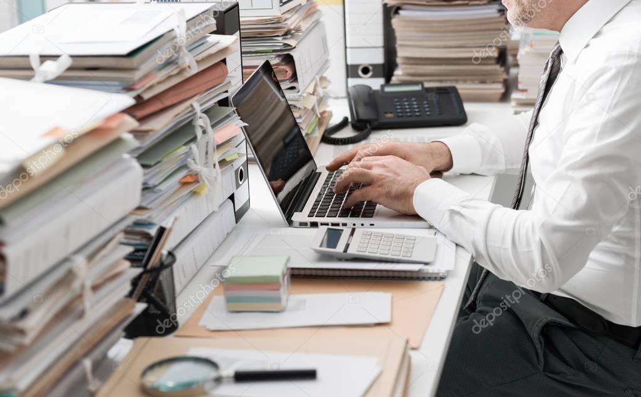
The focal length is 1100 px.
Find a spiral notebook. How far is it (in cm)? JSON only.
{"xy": [329, 263], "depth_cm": 133.3}
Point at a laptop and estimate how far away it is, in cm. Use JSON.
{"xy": [300, 165], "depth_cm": 159.1}
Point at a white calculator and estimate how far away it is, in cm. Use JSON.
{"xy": [374, 244], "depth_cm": 135.0}
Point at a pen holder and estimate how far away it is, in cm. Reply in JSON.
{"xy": [156, 302], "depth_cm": 120.9}
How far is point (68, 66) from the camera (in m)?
1.216
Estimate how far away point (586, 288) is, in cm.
139.8
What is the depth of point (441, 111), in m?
1.922
